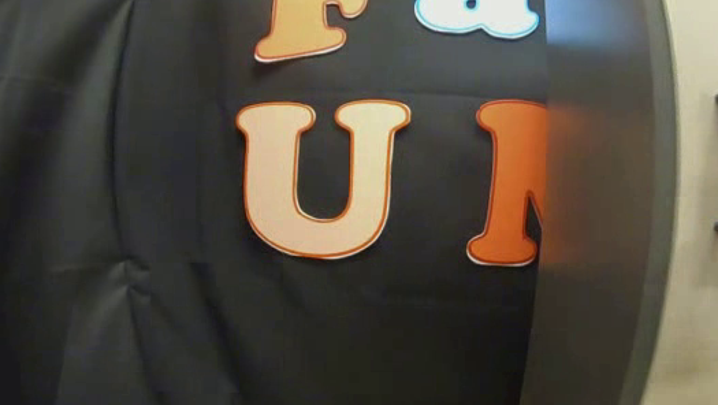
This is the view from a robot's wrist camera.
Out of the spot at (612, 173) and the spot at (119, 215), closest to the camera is the spot at (612, 173).
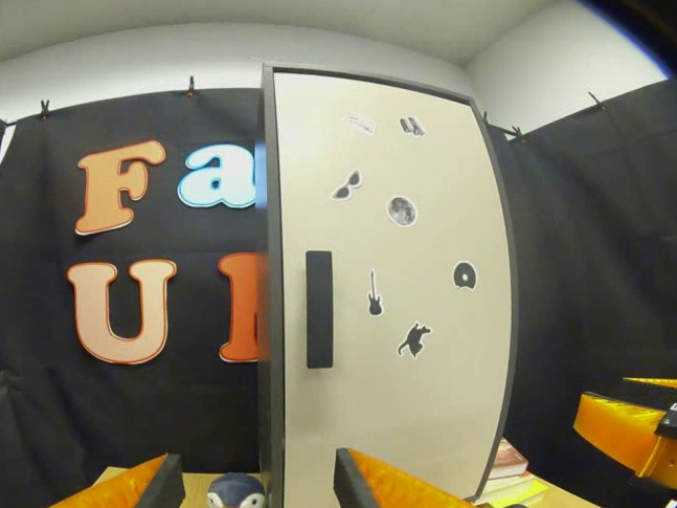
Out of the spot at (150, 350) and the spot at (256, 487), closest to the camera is the spot at (256, 487).
